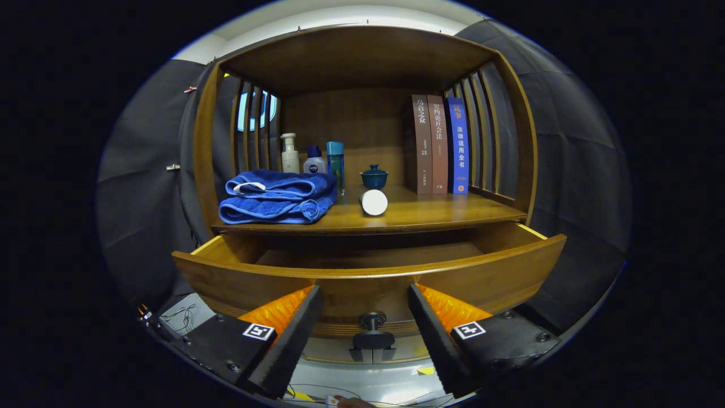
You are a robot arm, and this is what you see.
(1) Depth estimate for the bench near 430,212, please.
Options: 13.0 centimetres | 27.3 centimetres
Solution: 27.3 centimetres
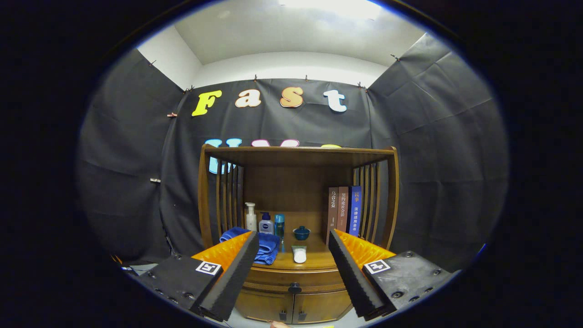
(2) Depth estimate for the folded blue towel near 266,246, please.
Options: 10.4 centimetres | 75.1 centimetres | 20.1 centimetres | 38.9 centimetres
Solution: 38.9 centimetres
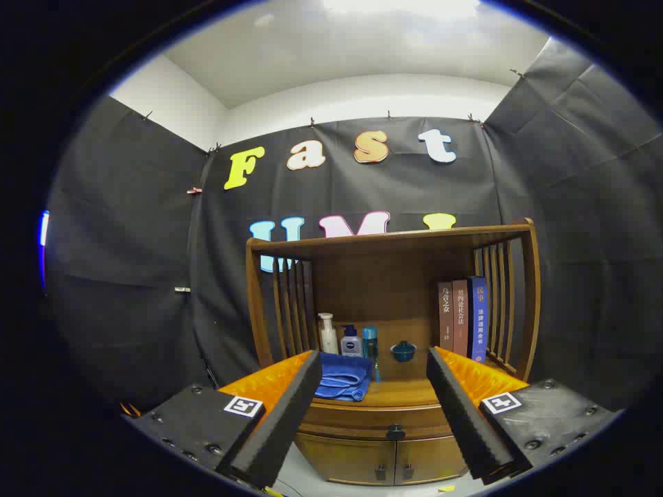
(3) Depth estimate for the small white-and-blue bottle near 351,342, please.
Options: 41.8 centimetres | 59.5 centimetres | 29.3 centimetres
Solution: 59.5 centimetres
